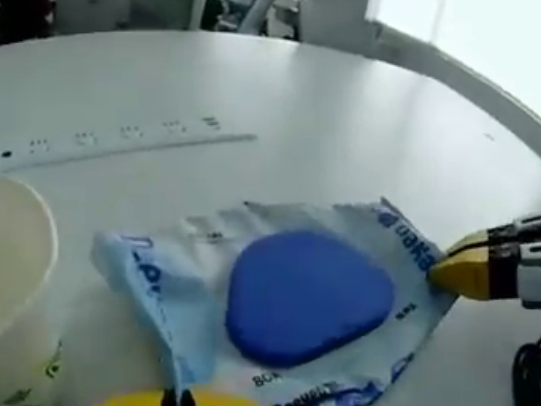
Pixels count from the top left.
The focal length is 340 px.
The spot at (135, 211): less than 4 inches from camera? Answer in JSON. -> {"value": false}
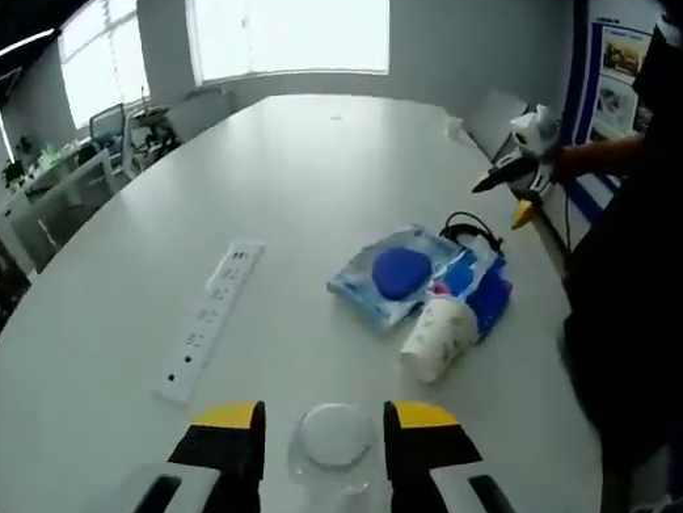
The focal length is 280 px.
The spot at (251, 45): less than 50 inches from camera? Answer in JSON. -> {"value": false}
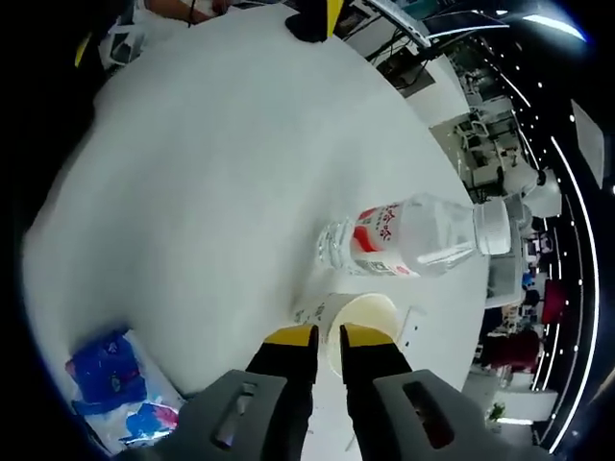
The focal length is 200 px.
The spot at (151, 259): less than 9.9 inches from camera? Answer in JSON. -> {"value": true}
